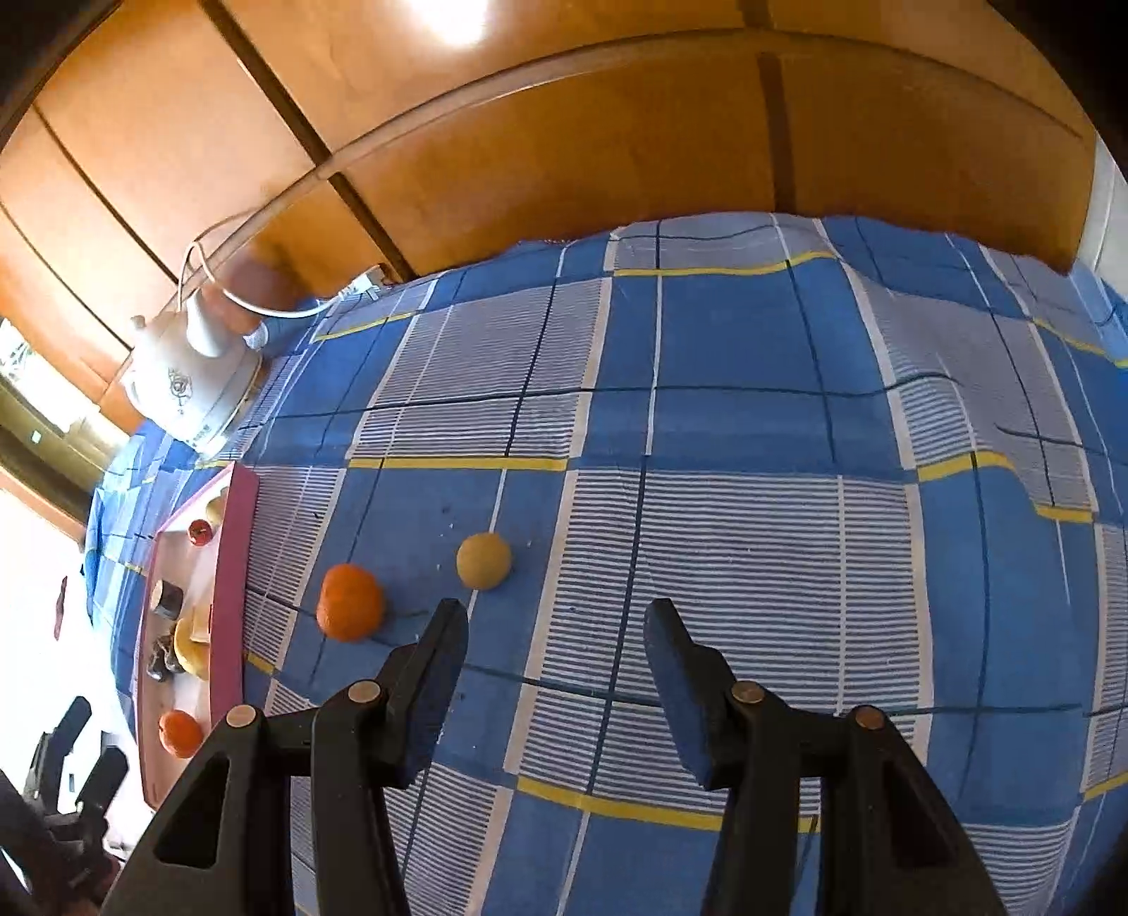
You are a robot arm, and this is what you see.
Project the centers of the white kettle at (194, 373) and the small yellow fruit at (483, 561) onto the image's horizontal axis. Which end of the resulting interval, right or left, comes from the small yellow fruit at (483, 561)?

Right

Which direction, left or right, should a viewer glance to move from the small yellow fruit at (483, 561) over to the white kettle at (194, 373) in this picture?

Left

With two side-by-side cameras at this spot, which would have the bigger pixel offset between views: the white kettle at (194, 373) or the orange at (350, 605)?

The orange

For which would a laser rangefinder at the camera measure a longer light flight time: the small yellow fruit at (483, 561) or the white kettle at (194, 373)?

The white kettle

